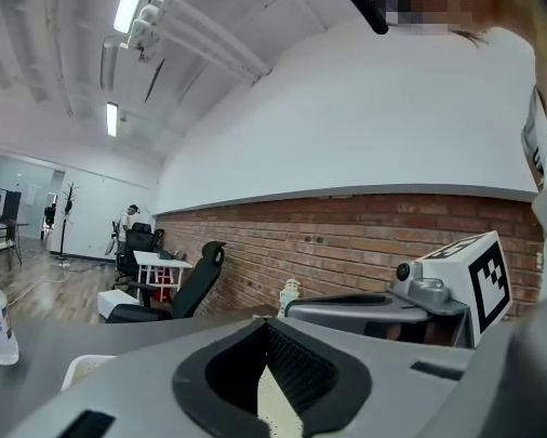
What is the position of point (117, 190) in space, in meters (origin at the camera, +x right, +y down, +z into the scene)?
(-3.891, -0.828, 3.112)

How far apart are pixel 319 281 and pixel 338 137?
73.3cm

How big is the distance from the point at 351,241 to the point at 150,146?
4.988 meters

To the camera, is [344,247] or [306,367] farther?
[344,247]

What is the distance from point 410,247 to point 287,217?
0.673 meters

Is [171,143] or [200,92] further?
[171,143]

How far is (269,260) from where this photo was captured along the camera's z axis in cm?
102.8

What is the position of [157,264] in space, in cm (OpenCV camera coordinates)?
(-120.2, 45.0, 141.2)

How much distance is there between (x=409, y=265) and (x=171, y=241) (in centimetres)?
299.4

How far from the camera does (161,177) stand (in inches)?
146.95

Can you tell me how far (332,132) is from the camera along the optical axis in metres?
0.799

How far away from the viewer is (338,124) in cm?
78.3

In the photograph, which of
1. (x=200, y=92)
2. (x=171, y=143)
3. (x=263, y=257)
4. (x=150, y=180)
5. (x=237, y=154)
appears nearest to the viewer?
(x=263, y=257)

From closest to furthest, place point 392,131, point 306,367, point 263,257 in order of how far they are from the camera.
point 306,367
point 392,131
point 263,257

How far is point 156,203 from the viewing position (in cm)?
346.1

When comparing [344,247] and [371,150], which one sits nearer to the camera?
[371,150]

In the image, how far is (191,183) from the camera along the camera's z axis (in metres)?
1.935

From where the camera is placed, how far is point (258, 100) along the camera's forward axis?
1373 millimetres

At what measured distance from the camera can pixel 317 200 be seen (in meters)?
0.917

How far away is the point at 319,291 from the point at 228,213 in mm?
1027

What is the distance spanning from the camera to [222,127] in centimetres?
175.1

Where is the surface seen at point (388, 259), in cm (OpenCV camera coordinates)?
(49.8, 16.0, 61.7)

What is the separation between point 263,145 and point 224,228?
78.7cm
